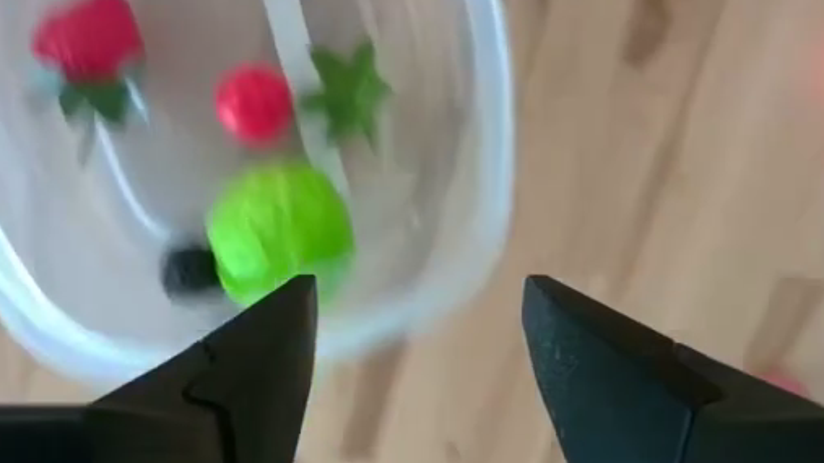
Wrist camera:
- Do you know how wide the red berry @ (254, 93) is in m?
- 0.026 m
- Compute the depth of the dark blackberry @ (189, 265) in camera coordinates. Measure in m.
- 0.195 m
